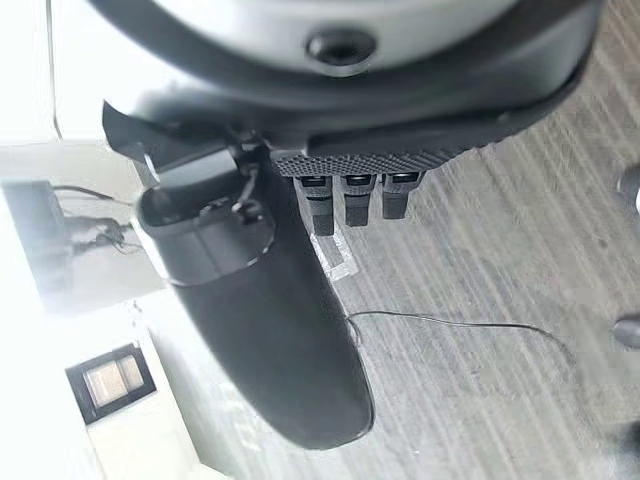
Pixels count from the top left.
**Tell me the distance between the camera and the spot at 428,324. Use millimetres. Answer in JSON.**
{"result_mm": 781}

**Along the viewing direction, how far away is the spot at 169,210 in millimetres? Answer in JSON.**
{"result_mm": 68}

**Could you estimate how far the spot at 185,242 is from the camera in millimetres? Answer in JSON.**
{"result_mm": 68}

